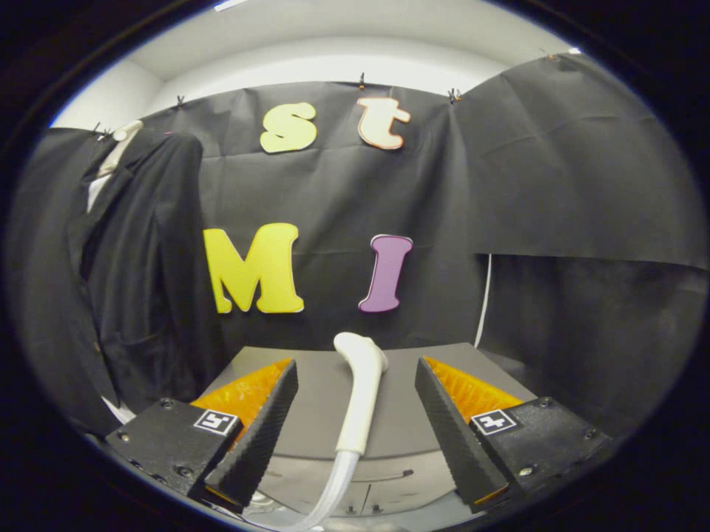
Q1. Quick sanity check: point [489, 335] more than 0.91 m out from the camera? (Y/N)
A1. N

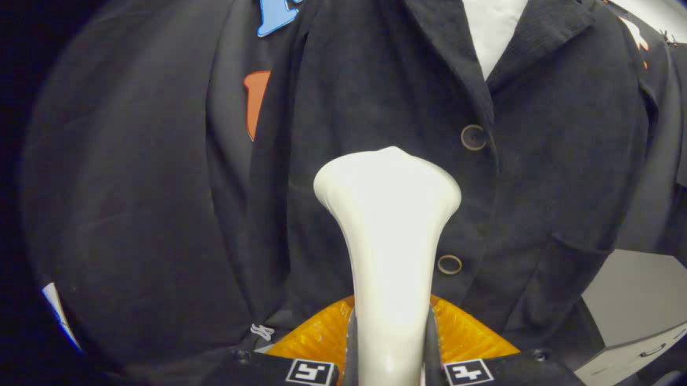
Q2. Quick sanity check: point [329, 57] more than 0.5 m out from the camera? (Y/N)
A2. N

